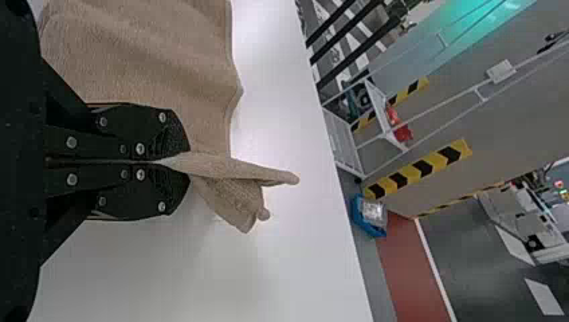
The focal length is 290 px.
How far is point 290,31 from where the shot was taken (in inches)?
24.51

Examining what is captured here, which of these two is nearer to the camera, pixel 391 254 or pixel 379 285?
pixel 379 285

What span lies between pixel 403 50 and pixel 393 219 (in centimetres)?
143.6

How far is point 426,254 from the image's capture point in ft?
8.603

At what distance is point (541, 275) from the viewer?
19.988 ft

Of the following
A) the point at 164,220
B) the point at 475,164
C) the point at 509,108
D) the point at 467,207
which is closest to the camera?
the point at 164,220

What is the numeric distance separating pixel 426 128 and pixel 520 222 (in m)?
6.571

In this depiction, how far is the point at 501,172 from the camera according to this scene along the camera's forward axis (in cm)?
211.1

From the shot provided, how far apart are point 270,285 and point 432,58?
7.653 ft

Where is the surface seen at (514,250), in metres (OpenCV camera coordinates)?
(4.355, 1.747, 5.566)

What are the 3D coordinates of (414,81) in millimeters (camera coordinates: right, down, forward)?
(979, -615, 2269)

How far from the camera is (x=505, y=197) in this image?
5658 millimetres

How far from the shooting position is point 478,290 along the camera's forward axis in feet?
10.175

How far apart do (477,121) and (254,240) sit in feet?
6.406

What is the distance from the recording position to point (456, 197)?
7.885 ft

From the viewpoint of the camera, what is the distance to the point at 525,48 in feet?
5.713

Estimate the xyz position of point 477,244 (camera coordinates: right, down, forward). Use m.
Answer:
(2.581, 1.168, 3.961)

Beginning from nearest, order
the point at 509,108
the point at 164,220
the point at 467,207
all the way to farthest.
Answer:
the point at 164,220 < the point at 509,108 < the point at 467,207

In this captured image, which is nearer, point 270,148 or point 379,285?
point 270,148

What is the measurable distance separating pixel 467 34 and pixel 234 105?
89.63 inches

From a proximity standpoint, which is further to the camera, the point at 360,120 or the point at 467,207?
the point at 467,207

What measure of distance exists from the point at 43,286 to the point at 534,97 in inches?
83.82

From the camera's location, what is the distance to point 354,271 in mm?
363
